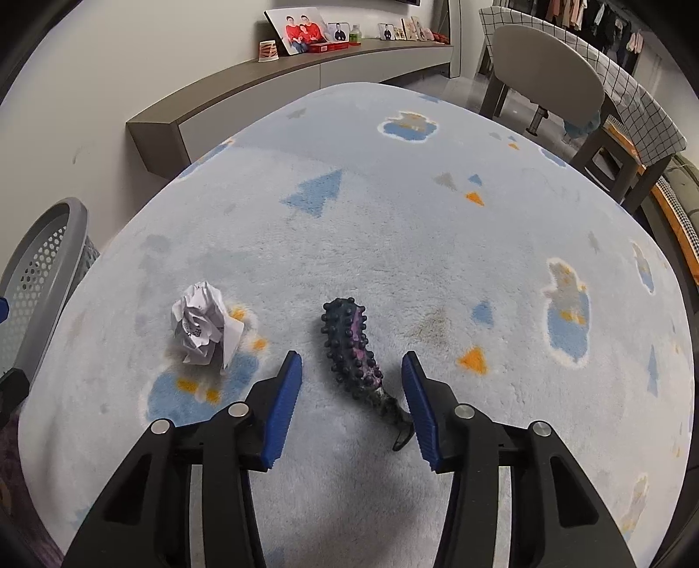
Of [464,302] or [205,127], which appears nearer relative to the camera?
[464,302]

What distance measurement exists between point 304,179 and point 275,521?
216 mm

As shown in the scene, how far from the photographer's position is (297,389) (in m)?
0.111

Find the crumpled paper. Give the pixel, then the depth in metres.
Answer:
[203, 323], 0.098 metres

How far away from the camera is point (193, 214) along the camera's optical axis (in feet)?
0.551

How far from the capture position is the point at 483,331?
0.136m

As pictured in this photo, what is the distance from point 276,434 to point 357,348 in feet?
0.178

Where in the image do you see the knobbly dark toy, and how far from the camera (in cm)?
[356, 349], 11.8 cm

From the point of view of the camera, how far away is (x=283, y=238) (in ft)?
0.522

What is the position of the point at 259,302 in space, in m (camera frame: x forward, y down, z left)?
(0.138, 0.002, 0.049)

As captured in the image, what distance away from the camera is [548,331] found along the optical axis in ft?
0.453

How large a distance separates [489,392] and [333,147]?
223 millimetres

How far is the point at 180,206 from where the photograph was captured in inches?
6.78

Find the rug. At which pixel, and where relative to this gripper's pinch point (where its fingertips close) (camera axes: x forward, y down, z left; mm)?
(394,227), offset (38, -82, -27)

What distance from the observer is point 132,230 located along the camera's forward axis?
6.33 inches

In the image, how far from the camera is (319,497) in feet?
0.310

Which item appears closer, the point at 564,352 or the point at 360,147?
the point at 564,352

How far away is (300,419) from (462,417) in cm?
7.2

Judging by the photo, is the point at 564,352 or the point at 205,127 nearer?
the point at 564,352

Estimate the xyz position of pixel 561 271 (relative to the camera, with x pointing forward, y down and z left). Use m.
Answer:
(0.163, -0.021, -0.166)
